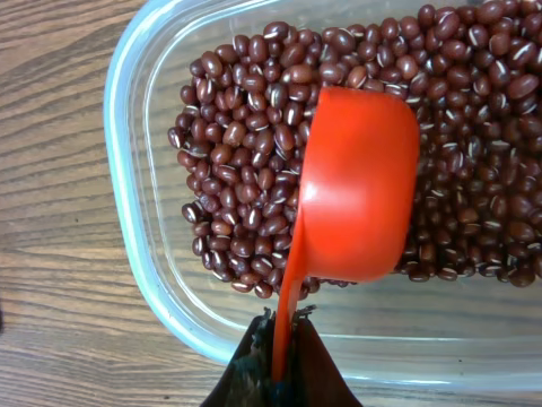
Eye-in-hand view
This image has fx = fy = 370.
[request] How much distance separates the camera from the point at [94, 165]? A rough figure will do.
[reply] ~21 cm
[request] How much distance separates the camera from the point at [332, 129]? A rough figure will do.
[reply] ~10 cm
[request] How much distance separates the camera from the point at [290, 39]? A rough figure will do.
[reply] ~12 cm
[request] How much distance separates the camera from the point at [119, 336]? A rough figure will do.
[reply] ~23 cm
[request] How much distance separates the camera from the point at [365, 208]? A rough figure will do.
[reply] ~9 cm
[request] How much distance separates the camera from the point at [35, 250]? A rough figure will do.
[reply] ~24 cm
